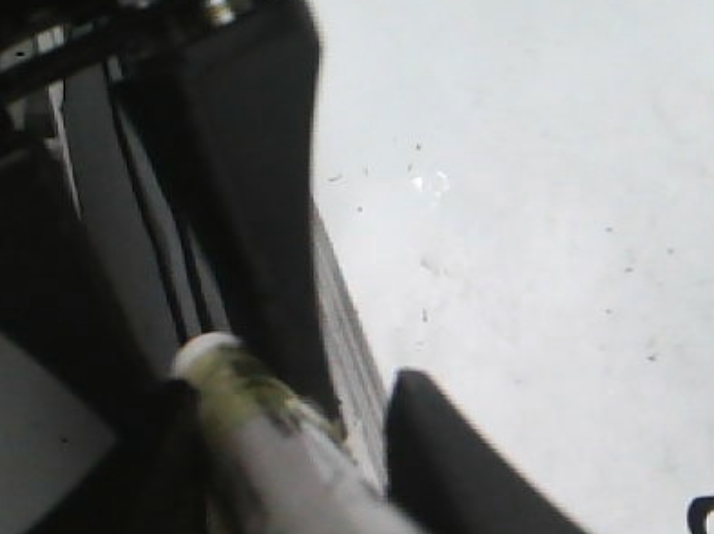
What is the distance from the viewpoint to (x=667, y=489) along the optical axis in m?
0.25

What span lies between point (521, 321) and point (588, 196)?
1.72 inches

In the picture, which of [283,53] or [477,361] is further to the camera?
[477,361]

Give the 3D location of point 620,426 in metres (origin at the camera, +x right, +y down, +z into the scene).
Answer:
(0.073, 0.044, 0.258)

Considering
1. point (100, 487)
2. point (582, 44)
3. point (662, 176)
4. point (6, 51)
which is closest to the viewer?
point (100, 487)

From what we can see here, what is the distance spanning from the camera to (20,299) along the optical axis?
11.2 cm

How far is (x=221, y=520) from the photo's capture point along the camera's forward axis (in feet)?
0.34

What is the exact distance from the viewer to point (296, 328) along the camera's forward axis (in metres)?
0.14

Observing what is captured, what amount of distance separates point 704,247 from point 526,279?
0.05m

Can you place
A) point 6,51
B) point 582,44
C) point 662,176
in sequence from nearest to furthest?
point 6,51
point 662,176
point 582,44

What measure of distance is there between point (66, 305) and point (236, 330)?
0.100 ft

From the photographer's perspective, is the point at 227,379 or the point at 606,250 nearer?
the point at 227,379

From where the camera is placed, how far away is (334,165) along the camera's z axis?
314mm

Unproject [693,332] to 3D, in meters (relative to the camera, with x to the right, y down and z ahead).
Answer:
(0.093, 0.018, 0.257)

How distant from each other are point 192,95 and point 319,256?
190 mm

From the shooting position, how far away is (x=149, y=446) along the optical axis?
9.3 cm

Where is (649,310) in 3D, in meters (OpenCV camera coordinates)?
(0.083, 0.012, 0.263)

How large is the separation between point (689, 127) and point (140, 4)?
0.20 metres

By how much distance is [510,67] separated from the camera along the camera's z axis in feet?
0.98

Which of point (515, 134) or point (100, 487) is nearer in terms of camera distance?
point (100, 487)

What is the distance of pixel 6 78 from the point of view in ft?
0.35

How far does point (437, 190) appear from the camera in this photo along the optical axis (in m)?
0.30

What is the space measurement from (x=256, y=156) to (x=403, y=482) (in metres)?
0.05
